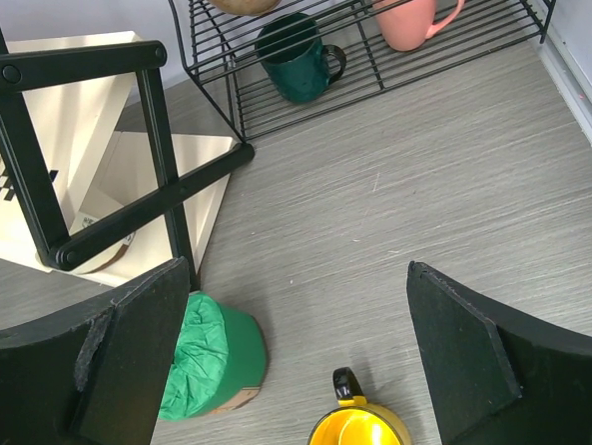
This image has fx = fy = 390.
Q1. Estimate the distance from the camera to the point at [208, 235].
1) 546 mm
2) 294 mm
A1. 1

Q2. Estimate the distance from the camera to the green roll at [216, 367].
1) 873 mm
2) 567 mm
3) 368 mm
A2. 3

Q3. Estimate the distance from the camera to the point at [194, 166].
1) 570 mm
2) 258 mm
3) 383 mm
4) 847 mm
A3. 1

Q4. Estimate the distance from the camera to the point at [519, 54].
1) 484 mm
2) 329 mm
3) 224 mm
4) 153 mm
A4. 1

